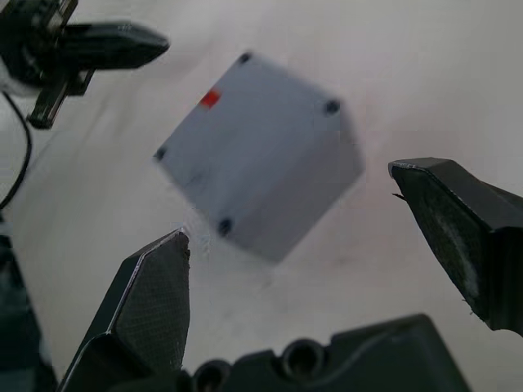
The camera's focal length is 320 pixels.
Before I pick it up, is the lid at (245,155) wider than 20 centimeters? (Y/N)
N
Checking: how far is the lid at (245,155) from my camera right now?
144 millimeters
